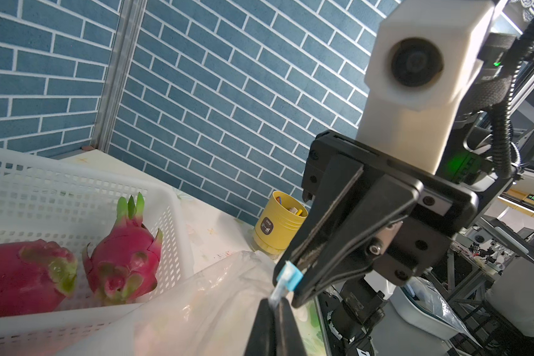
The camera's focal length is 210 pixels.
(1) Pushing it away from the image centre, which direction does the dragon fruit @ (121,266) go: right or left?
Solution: left
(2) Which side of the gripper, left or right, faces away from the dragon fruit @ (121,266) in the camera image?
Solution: right
